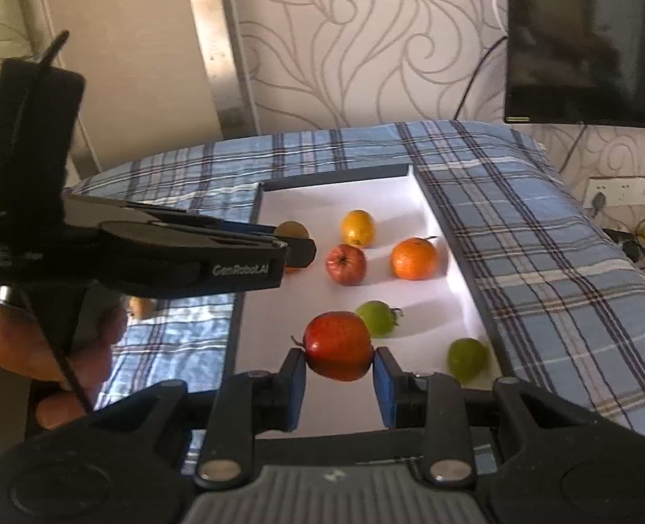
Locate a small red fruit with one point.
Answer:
[346,264]

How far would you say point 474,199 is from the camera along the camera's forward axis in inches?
16.24

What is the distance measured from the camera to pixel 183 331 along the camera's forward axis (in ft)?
1.06

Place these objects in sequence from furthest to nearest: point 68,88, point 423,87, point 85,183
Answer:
point 423,87 → point 85,183 → point 68,88

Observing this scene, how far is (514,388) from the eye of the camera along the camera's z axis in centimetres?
8.1

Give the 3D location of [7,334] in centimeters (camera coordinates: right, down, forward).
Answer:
(-12.1, 2.7, 11.2)

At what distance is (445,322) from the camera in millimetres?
284

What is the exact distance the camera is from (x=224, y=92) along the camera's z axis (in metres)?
0.60

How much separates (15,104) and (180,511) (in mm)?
119

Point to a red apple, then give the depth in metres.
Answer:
(337, 346), 0.135 metres

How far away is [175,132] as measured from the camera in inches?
25.76

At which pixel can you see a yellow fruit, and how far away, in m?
(359, 227), 0.354 m

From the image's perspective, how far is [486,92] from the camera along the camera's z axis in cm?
64.9

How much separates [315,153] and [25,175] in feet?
1.52

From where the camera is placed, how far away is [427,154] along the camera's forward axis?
0.50 m

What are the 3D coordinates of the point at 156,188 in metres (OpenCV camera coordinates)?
(-0.245, -0.108, 0.535)

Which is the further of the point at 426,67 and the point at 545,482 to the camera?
the point at 426,67

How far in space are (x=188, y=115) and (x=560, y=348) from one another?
0.65 m

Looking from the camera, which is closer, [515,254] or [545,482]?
[545,482]

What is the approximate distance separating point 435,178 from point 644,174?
2.435 feet
